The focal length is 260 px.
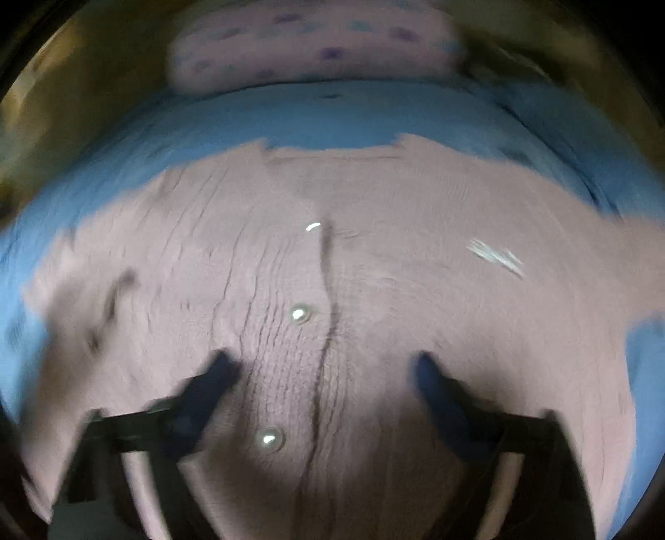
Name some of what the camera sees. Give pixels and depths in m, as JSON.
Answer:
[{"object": "small pink knitted cardigan", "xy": [374, 291], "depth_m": 0.138}, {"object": "blue bed sheet", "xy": [333, 121], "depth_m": 0.311}]

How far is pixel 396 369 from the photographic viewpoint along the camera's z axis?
0.367 ft

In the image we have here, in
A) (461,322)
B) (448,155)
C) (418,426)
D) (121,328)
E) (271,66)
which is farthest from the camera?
(271,66)

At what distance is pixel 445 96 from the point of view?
1.296 feet

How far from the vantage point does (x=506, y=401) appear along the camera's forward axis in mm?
90

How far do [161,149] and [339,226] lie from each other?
0.417 metres

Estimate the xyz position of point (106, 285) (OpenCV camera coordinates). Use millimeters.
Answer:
(-193, 3, 167)

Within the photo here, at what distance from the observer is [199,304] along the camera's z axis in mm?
147

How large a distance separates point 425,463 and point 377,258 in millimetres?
117

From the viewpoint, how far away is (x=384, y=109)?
33.3cm

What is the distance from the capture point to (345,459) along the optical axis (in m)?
0.092

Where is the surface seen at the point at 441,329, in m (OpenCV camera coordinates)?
(0.061, 0.024, 0.119)

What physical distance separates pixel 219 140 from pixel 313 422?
0.384 m

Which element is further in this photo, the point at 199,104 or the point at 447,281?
the point at 199,104

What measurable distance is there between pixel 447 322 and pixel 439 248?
2.04 inches

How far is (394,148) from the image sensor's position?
0.736 feet

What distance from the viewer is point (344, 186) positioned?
0.650ft

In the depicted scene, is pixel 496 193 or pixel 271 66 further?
pixel 271 66
